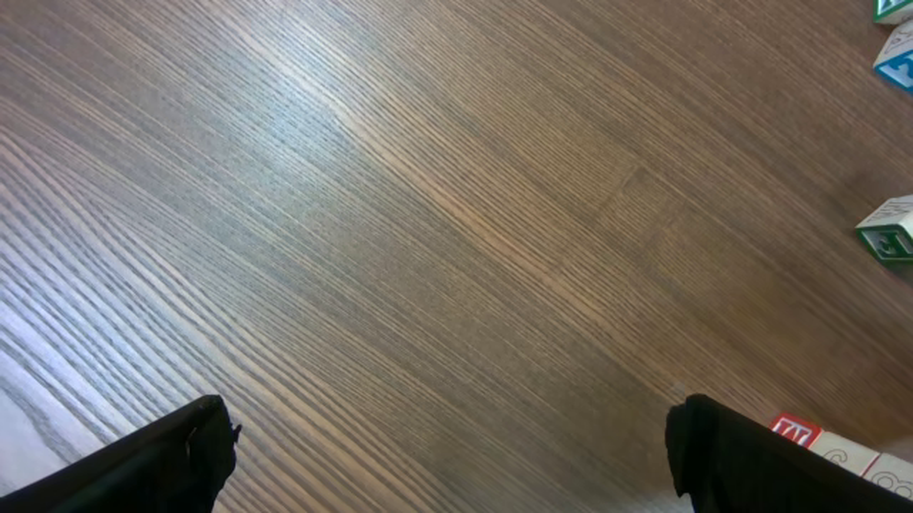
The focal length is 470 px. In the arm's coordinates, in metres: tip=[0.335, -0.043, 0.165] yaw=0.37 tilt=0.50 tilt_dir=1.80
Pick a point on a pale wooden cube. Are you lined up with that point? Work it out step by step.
Pale wooden cube: at (886, 228)
Going straight down, the gripper lands at: (435, 326)
Error right in the picture ≈ 0.265 m
Error up in the picture ≈ 0.059 m
Picture right, in the arm's axes = (cos(yaw), sin(yaw)) = (cos(0.37), sin(0.37)) = (0.932, 0.362)
Picture up, in the arm's axes = (-sin(yaw), cos(yaw)) = (-0.362, 0.932)
Move = error right * picture right + error up * picture up = 0.265 * (0.932, 0.362) + 0.059 * (-0.362, 0.932) = (0.226, 0.151) m
New position = tip + move = (0.335, -0.043) + (0.226, 0.151) = (0.561, 0.108) m
Length of the move = sqrt(0.226^2 + 0.151^2) = 0.272 m
Lined up (within 0.02 m)? 0.272 >= 0.02, so no
